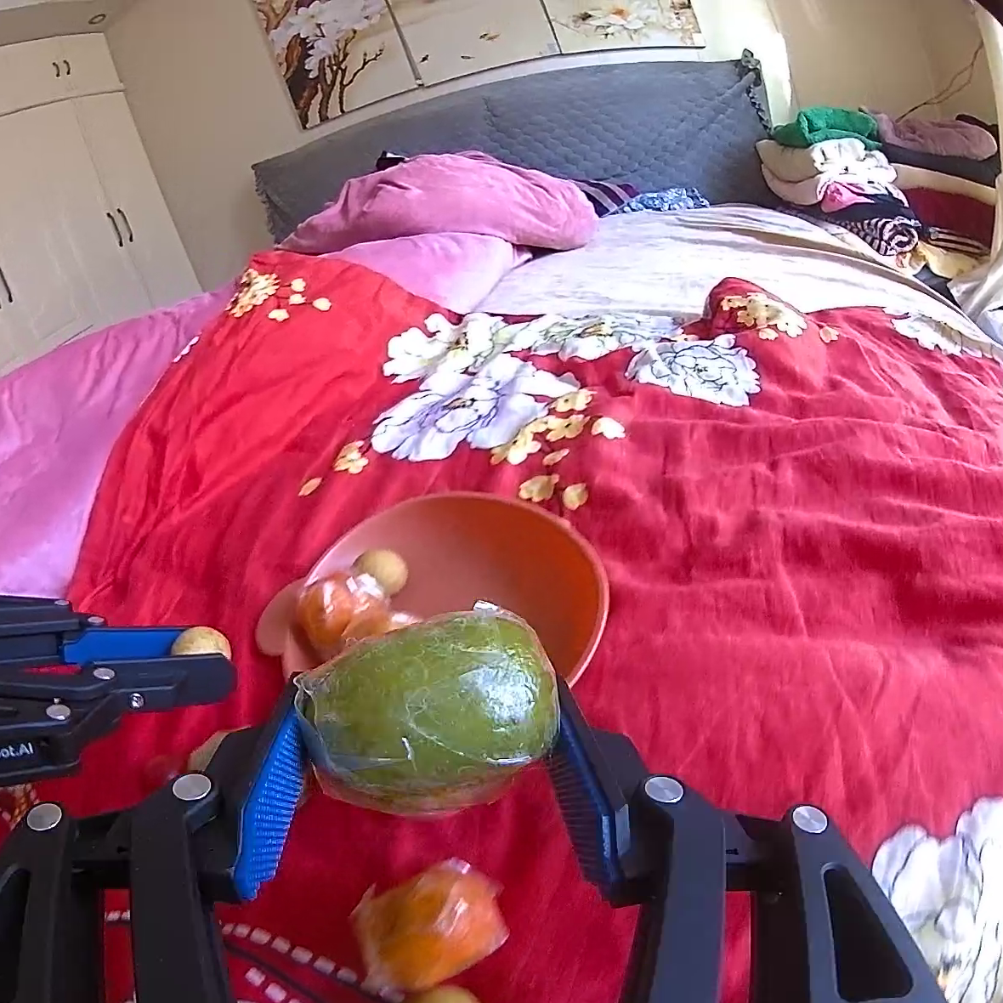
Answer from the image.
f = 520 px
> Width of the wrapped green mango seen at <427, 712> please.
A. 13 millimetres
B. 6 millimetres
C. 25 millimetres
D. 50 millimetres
D
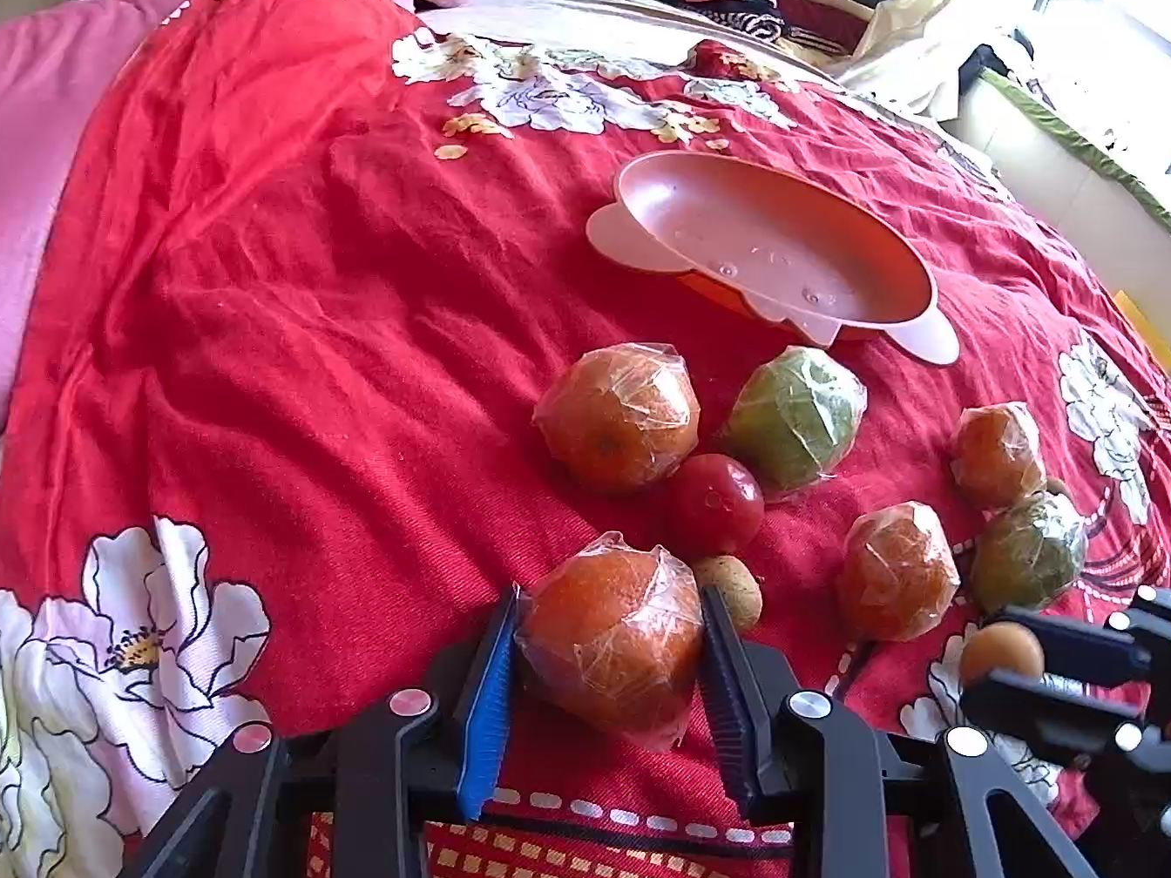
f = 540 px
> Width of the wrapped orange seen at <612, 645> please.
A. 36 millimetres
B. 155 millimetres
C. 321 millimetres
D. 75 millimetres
A
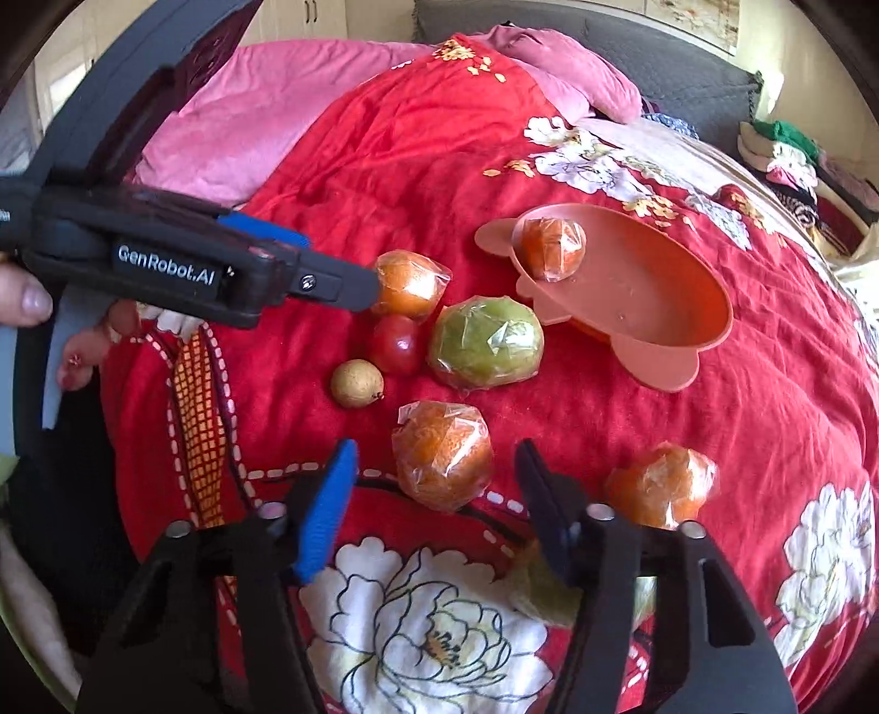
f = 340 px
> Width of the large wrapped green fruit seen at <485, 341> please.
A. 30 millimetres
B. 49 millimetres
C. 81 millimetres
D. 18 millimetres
B
